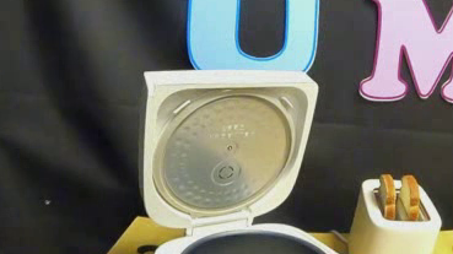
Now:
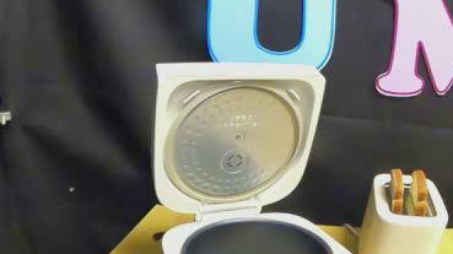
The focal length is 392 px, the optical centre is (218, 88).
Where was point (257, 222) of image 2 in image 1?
[251, 234]
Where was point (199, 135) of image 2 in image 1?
[189, 146]
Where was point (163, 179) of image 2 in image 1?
[152, 193]
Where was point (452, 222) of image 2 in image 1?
[444, 225]
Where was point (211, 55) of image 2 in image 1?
[192, 62]
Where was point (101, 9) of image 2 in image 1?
[76, 14]
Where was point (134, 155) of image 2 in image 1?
[114, 166]
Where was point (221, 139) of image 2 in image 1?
[212, 150]
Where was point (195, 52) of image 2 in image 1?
[175, 58]
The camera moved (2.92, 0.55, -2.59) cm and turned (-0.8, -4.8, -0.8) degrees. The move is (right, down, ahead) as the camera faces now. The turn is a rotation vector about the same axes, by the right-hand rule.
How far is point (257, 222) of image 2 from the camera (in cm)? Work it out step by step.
In image 1: (251, 234)
Lens distortion: too large to triangulate
Depth by eye ~ 54.0 cm
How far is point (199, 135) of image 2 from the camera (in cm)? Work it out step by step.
In image 1: (189, 146)
Lens distortion: too large to triangulate
Depth by eye ~ 50.5 cm
